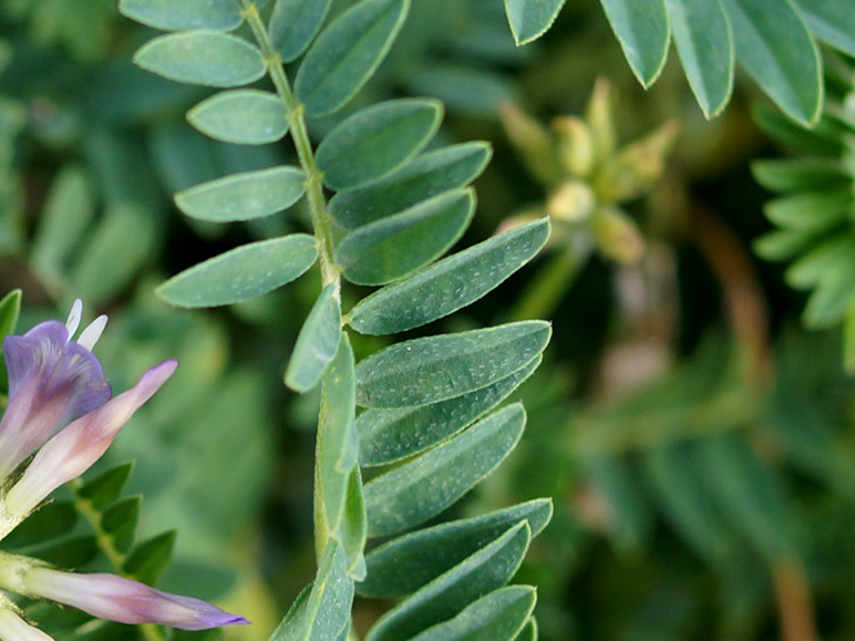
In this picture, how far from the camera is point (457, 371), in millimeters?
roughly 133 mm
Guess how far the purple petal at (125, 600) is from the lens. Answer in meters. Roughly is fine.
roughly 0.13 m
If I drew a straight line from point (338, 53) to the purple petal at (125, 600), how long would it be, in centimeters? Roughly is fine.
roughly 4 cm
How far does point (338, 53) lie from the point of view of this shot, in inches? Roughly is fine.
roughly 6 in
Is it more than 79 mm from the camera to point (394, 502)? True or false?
true
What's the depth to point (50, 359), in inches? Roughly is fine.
roughly 5 in
